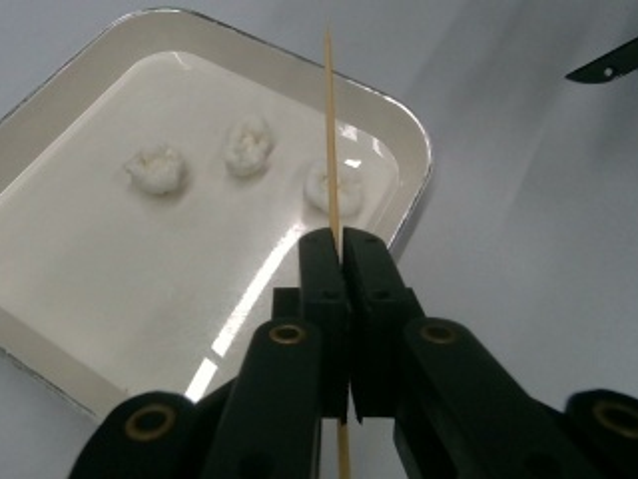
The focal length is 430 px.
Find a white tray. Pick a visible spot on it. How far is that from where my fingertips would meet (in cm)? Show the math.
Where the fingertips would meet: pixel (332, 264), depth ~ 11.2 cm
White tray: pixel (112, 282), depth ~ 15.4 cm
Ahead = object depth - fingertip depth = 15.4 - 11.2 = 4.2 cm
Right of the fingertips ~ -7.4 cm
Down from the fingertips ~ 0.9 cm
Total distance = sqrt(ahead**2 + right**2 + down**2) = sqrt(4.2**2 + (-7.4)**2 + 0.9**2) = 8.6 cm
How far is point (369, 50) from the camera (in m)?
0.208
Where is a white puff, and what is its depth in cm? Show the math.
Location: (154, 166)
Opposite edges: (139, 152), (175, 188)
Apparent span = sqrt((175 - 139)**2 + (188 - 152)**2) = 51 px
Actual span ~ 2.0 cm
Depth = focal length * actual span / apparent span = 430 * 2.0 / 51 = 16.9 cm
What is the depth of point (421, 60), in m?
0.206
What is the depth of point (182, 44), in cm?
19.9
